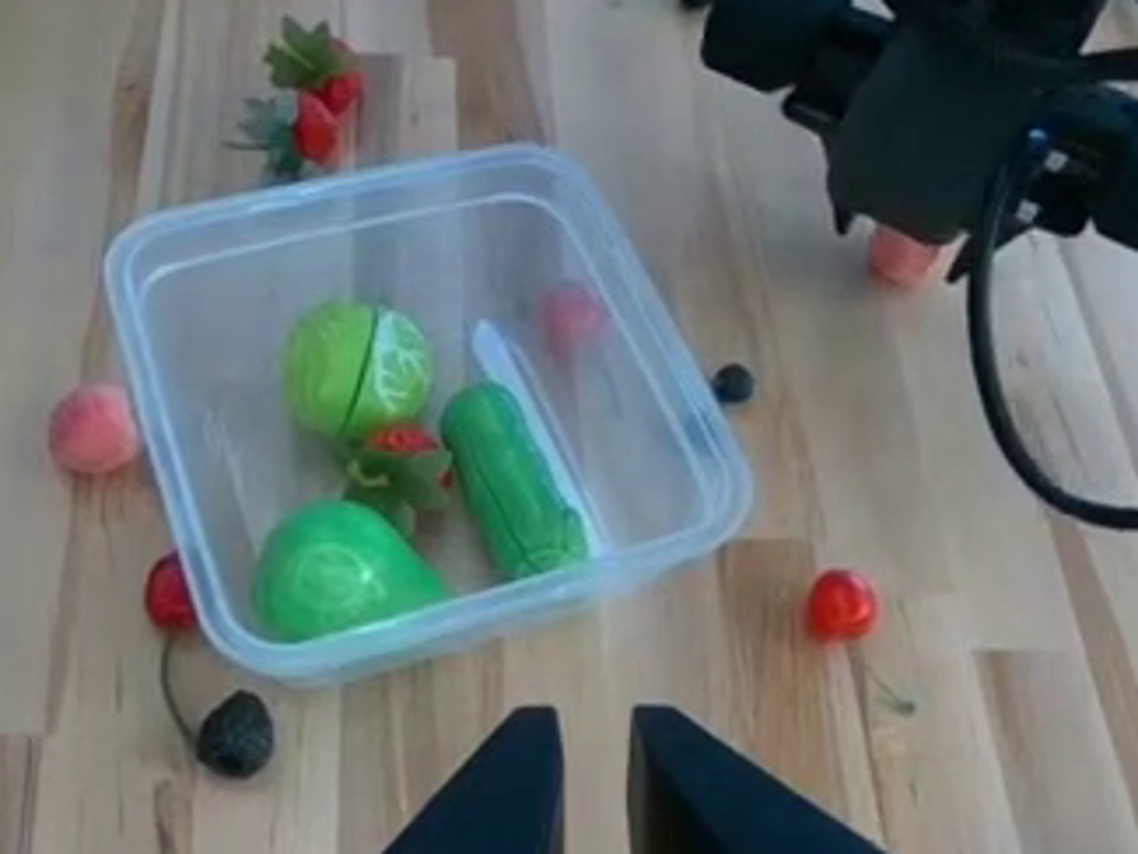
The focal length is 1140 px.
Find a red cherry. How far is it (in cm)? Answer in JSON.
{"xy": [842, 603], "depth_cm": 39.1}
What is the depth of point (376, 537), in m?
0.36
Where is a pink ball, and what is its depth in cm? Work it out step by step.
Pixel: (92, 428)
Endpoints: (77, 390), (106, 477)
Apparent span = √((106 - 77)² + (477 - 390)²) = 92 px
Physical span ≈ 3.1 cm
Depth = focal length · physical span / apparent span = 1140 · 3.1 / 92 = 38.4 cm
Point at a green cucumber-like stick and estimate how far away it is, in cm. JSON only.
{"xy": [509, 481], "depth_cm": 38.6}
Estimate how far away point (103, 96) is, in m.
0.48
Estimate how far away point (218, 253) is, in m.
0.38
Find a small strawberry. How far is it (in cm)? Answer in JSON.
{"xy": [397, 463], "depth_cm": 39.3}
